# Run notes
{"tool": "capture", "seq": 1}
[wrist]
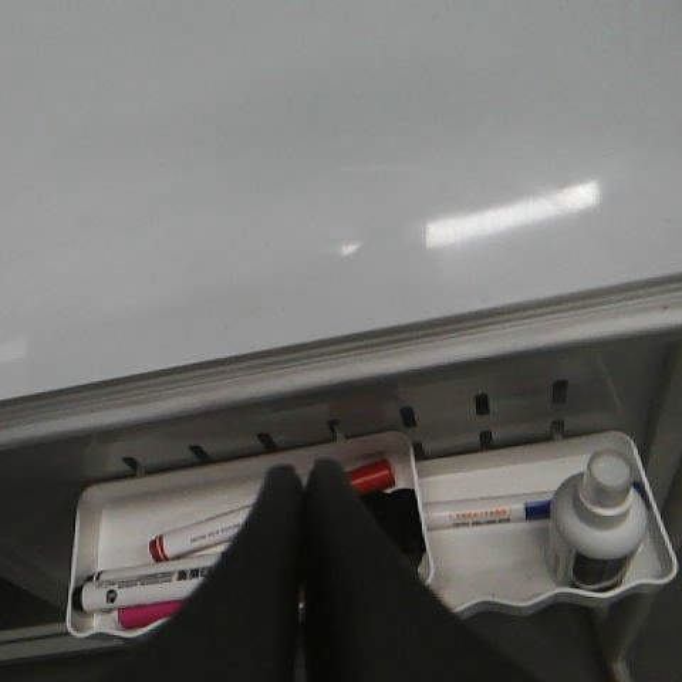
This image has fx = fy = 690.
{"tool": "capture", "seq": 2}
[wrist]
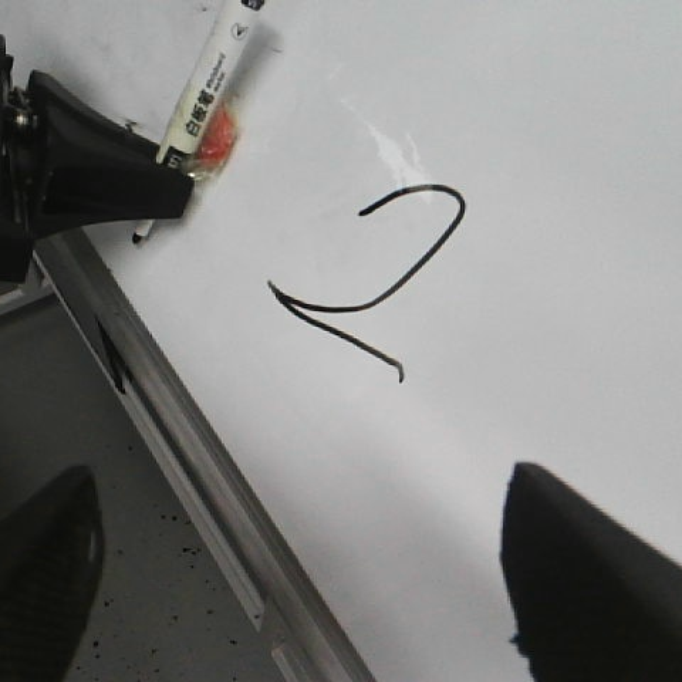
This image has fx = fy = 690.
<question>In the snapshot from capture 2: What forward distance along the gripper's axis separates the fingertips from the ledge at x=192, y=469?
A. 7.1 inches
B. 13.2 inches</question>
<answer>A.</answer>
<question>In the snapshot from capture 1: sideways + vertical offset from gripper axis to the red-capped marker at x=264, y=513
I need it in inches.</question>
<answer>left 0.3 inches, up 0.6 inches</answer>
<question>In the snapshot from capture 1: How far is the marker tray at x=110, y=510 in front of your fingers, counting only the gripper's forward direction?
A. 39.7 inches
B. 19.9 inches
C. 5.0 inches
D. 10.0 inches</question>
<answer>D.</answer>
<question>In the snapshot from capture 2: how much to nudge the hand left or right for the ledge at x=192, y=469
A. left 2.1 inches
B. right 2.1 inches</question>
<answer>A.</answer>
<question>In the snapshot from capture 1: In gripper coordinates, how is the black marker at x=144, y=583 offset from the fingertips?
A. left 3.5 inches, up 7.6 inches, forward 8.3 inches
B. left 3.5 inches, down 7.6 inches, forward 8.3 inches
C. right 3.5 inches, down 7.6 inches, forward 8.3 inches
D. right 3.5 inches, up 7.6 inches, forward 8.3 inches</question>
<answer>B.</answer>
